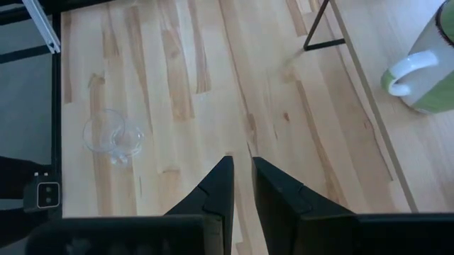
<question>The whitish handle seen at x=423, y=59 is the target. How far do I shift sideways and vertically to align?</question>
<answer>18 centimetres right, 4 centimetres up</answer>
<question>How far ahead of the fingertips, along the approach axis, is the whitish handle?</question>
<answer>14 centimetres</answer>
